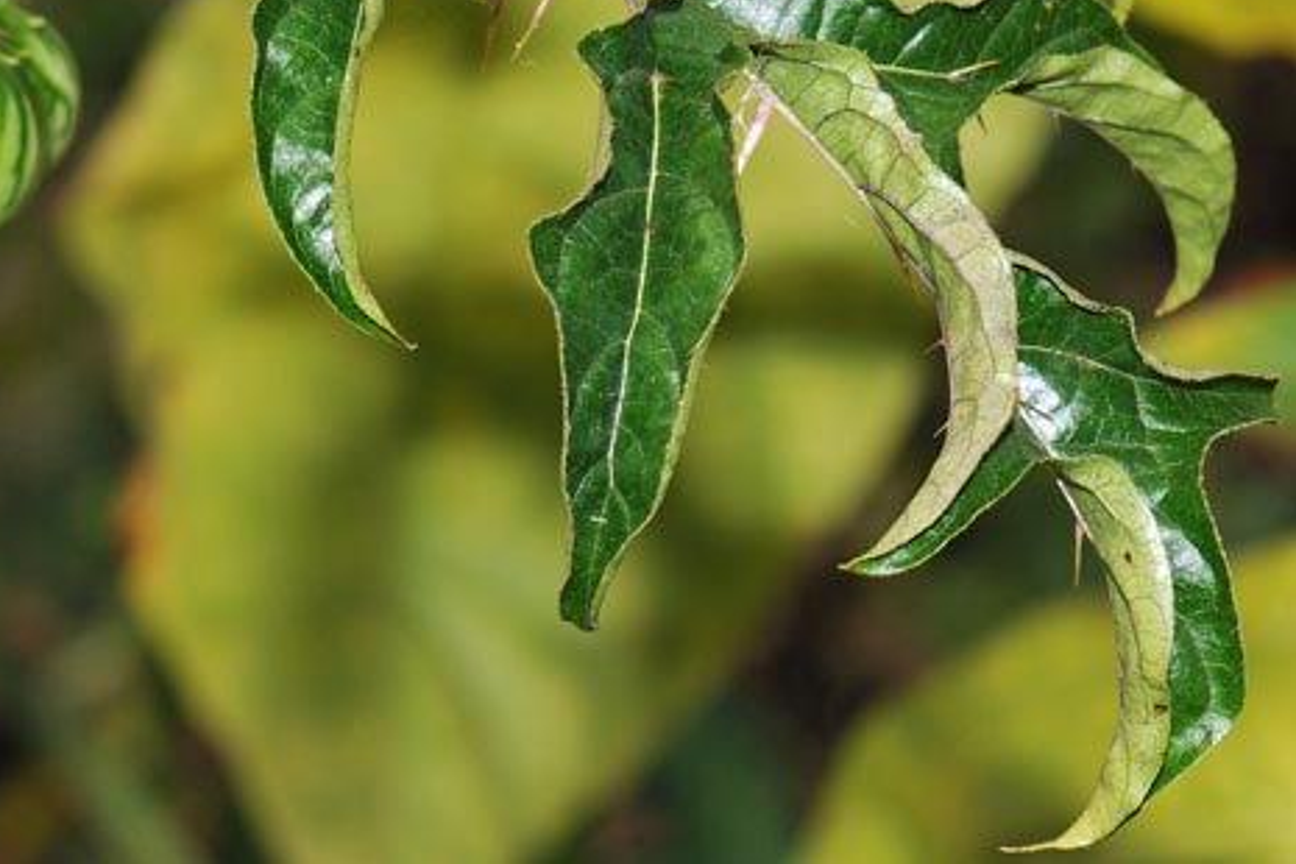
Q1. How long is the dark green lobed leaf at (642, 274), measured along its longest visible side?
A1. ~4.0 cm

